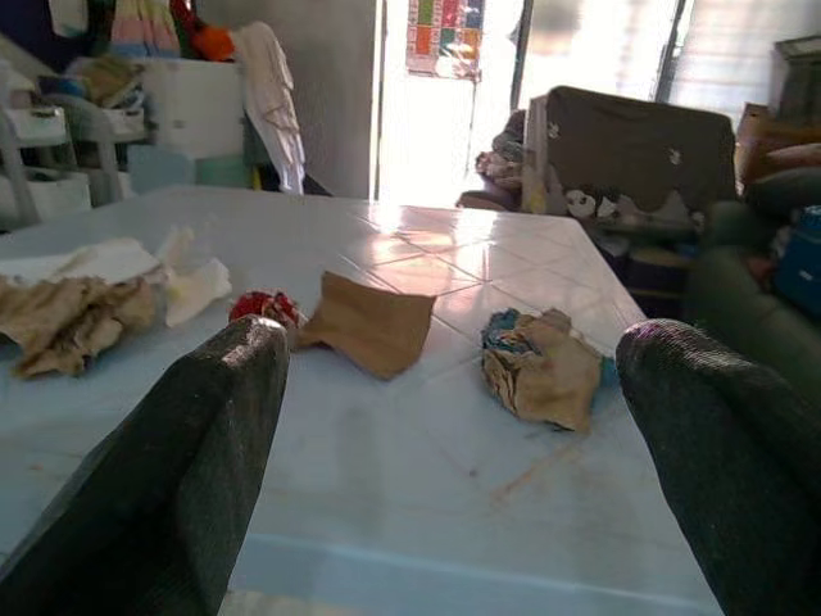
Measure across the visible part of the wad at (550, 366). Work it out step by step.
True span ~ 8.1 cm
Edges: (481, 350), (602, 379)
Span in pixels = sqrt((602 - 481)**2 + (379 - 350)**2) = 124 px
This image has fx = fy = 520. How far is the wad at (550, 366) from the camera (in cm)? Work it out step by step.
Distance = focal length * true span / span in pixels = 520 * 8.1 / 124 = 34.0 cm
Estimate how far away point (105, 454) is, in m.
0.062
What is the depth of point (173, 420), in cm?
6.3
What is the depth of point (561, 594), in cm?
22.0
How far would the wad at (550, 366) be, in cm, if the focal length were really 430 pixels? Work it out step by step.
Distance = focal length * true span / span in pixels = 430 * 8.1 / 124 = 28.1 cm
